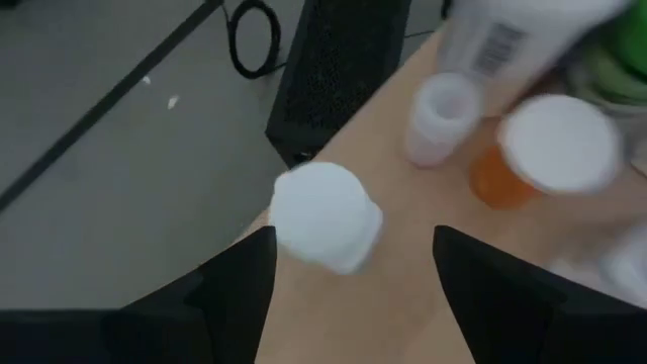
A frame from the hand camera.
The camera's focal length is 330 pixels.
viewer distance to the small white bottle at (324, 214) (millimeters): 126
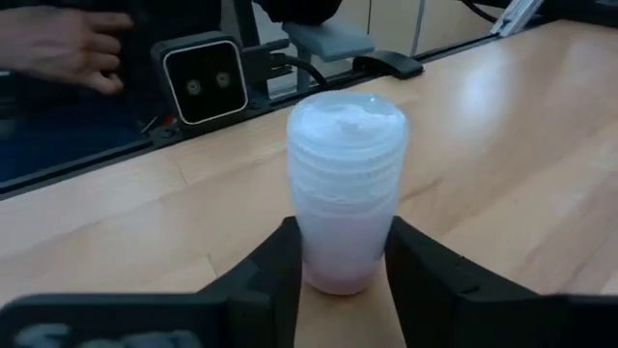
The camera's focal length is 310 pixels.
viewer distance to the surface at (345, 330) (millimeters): 102
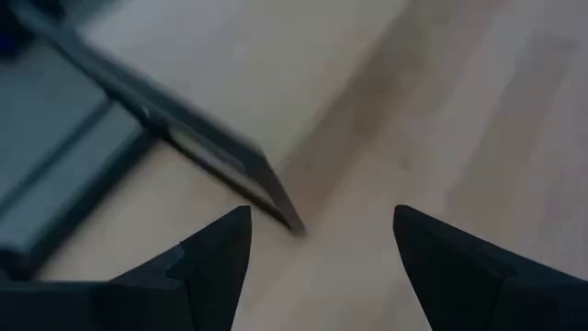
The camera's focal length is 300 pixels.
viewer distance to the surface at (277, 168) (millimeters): 154
